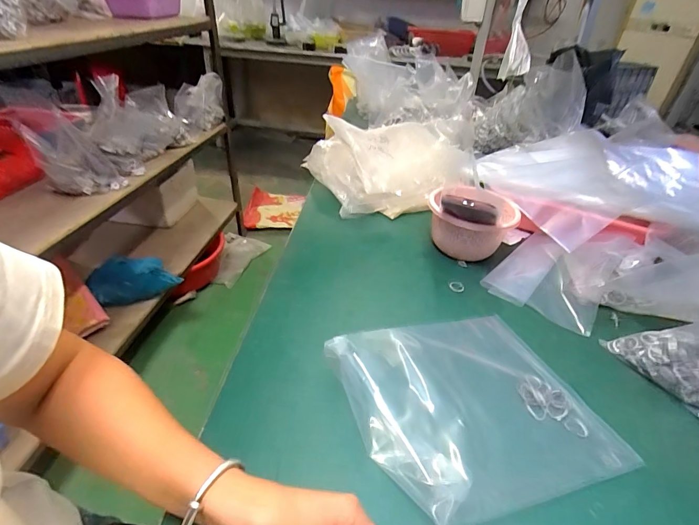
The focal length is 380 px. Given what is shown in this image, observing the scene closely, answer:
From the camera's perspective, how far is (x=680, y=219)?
1.905ft

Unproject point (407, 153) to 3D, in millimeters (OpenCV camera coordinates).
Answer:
(121, -228, 789)

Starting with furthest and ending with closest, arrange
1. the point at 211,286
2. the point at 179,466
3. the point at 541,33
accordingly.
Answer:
the point at 211,286, the point at 541,33, the point at 179,466

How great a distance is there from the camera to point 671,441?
0.396 metres

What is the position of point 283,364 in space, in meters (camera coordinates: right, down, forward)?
(-0.078, 0.119, 0.444)

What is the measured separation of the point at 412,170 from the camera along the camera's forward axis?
763mm

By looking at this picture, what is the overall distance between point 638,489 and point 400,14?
236.4 centimetres

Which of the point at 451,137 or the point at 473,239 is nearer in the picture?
the point at 473,239

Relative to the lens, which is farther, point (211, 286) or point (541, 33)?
point (211, 286)

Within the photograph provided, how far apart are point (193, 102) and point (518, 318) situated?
1.435 metres

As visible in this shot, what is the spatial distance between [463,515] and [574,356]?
0.289m

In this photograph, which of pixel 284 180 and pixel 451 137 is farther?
pixel 284 180

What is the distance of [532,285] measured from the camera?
1.951ft

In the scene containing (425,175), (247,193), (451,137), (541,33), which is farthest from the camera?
(247,193)

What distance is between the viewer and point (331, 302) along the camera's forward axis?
0.539 metres

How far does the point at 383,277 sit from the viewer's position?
589mm

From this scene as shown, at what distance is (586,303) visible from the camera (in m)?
0.554

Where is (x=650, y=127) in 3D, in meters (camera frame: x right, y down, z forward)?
(0.678, -0.303, 0.848)

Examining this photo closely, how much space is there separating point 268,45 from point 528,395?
2.556 meters

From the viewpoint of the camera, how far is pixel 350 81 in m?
1.529

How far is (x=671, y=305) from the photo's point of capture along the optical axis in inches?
20.83

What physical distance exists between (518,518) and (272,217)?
6.248 feet

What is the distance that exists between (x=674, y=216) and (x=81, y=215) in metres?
1.316
